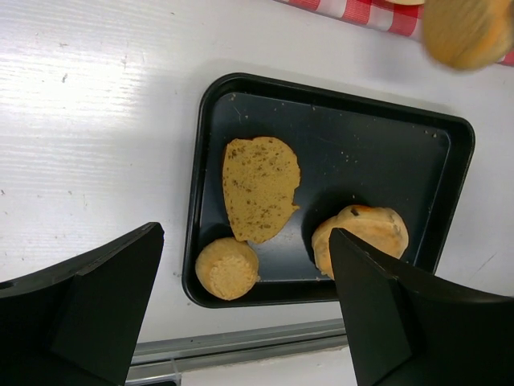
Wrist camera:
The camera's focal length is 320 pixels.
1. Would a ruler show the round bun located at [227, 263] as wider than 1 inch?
Yes.
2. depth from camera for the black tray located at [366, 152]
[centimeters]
About 36.8 centimeters.
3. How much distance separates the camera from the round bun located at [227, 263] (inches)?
About 12.3 inches.
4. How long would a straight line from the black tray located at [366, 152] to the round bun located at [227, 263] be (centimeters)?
About 20.4 centimeters.
